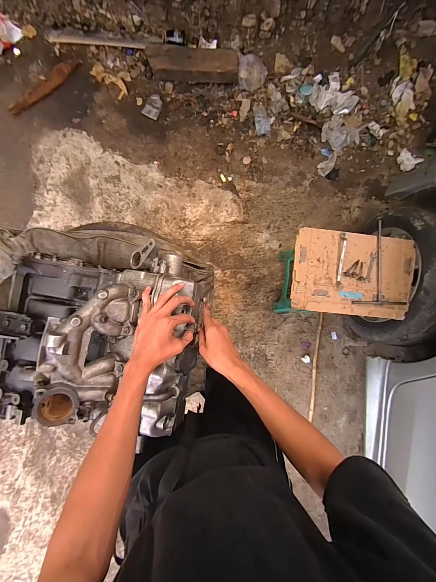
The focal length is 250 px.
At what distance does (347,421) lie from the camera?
1.30 meters

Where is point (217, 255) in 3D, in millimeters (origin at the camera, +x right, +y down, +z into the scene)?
(-3, -187, 1311)

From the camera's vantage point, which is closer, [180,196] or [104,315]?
[104,315]

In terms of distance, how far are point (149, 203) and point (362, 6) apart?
4.084 ft

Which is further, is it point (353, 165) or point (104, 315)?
point (353, 165)

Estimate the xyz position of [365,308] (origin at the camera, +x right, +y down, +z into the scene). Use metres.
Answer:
(0.512, 0.063, 0.866)

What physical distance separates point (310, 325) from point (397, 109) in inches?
45.70

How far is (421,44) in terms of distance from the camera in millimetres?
1118

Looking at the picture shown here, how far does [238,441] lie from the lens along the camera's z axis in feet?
1.48

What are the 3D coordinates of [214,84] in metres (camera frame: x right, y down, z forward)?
(-0.016, -1.027, 1.235)

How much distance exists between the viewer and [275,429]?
1.406 ft

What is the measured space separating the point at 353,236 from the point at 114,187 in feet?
3.63

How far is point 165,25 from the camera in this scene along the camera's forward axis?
1161mm

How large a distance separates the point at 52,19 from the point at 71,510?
1.81 m

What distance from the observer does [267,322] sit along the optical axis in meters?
1.32

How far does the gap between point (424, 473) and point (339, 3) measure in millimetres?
1792

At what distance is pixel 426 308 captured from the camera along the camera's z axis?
32.02 inches

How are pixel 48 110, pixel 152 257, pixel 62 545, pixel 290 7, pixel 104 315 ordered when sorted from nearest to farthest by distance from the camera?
pixel 62 545
pixel 104 315
pixel 152 257
pixel 290 7
pixel 48 110

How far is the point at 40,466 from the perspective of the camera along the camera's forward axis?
1194mm

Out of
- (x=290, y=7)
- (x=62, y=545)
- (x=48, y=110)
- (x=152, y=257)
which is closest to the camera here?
(x=62, y=545)

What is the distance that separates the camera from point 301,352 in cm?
132.0

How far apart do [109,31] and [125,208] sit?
2.566 feet

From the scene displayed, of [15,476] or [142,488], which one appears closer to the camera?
[142,488]
